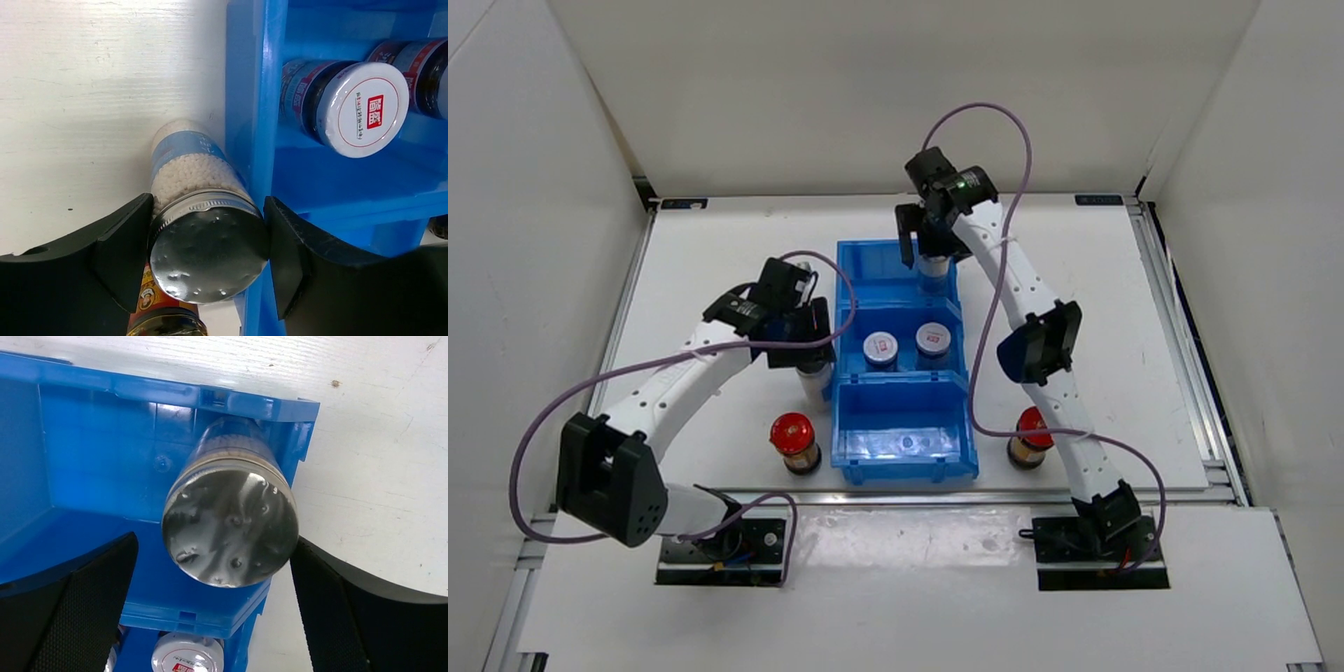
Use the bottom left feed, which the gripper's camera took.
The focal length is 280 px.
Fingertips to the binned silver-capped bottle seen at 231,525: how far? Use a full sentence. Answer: The straight-line distance between the gripper tips and the binned silver-capped bottle seen at 231,525 is 4.1 centimeters.
